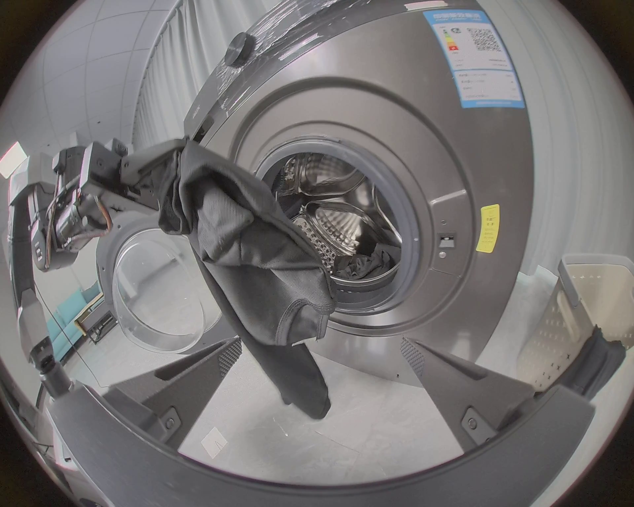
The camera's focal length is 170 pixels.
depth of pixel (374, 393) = 39 centimeters
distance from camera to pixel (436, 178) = 15 centimeters
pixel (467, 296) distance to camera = 18 centimeters
